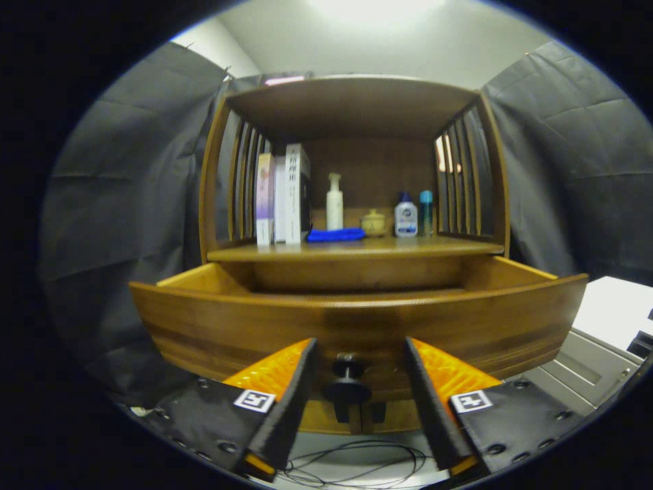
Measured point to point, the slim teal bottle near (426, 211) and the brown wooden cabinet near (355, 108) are 36.5 cm apart.
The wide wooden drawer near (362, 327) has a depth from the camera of 15.8 cm.
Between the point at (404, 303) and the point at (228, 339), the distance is 16.6 cm.
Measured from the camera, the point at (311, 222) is 65.7 cm away.
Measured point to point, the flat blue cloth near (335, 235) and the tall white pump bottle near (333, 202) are 11.5 cm apart.
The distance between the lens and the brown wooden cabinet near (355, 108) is 44.0 cm.
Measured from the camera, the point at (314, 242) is 51.3 cm away.
